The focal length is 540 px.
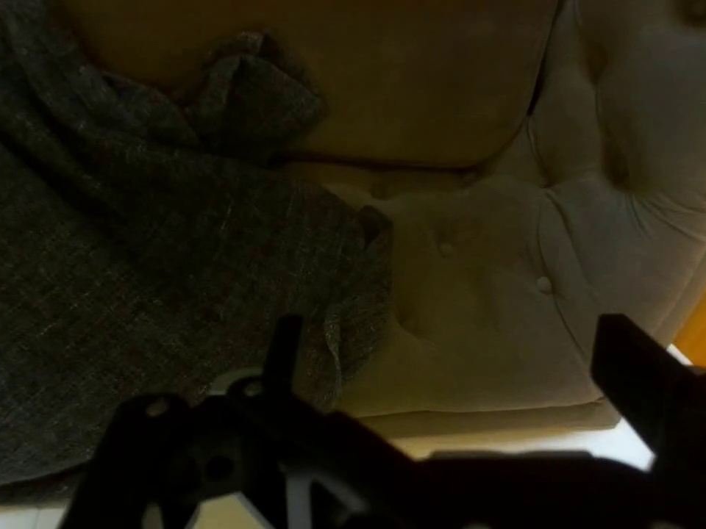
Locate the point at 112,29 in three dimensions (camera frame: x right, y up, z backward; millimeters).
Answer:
(-250, 245, -560)

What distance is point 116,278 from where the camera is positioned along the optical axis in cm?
53.0

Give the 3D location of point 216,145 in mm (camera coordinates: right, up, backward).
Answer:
(-157, 137, -620)

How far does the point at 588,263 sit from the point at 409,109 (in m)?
0.277

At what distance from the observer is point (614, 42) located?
0.569 m

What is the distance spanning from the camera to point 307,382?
1.737ft

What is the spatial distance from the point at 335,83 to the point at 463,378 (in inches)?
14.39

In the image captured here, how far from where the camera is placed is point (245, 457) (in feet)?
0.377

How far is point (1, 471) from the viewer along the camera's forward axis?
488 millimetres

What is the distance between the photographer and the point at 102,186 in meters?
0.588

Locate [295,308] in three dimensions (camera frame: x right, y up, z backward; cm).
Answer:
(-6.2, -4.8, -58.2)

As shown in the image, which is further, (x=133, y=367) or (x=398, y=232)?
(x=398, y=232)

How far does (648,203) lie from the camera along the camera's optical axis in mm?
542

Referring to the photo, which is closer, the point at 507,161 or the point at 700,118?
the point at 700,118

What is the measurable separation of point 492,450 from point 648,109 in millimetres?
404

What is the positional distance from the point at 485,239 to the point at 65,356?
493mm

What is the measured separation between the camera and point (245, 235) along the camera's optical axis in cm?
60.9

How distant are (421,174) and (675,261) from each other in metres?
0.323

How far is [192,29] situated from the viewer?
571 millimetres

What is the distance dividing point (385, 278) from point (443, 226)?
0.161m
